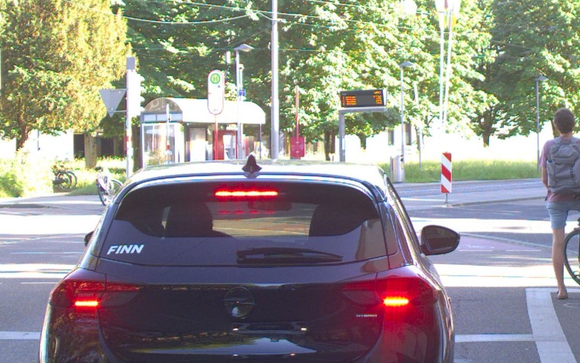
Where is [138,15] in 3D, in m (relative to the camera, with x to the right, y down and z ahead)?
(-5.38, -5.87, 64.94)

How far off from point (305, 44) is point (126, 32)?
13045 mm

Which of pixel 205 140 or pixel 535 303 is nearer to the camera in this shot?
pixel 535 303

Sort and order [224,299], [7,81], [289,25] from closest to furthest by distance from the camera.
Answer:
[224,299] < [7,81] < [289,25]

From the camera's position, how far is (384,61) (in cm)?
7931

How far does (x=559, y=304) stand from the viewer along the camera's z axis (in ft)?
57.1

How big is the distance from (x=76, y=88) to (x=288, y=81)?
15.6 m

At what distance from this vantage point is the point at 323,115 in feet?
247

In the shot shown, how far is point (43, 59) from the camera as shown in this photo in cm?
6410

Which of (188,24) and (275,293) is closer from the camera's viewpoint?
(275,293)

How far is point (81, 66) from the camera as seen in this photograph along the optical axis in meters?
63.5

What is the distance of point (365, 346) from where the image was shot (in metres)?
6.95

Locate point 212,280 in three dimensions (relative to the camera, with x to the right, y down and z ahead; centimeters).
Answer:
(-30, 38, 706)

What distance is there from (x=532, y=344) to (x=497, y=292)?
188 inches

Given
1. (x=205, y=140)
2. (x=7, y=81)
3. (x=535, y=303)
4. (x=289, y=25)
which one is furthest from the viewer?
(x=289, y=25)

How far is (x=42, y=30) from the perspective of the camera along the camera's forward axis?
214 feet

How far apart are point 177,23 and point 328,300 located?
70704mm

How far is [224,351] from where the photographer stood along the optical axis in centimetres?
693

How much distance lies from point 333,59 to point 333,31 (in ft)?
8.25

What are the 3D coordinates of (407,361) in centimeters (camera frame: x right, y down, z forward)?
(45, 68, 690)

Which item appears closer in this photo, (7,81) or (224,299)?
(224,299)

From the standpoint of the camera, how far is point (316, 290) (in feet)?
22.8

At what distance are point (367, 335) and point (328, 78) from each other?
229 ft
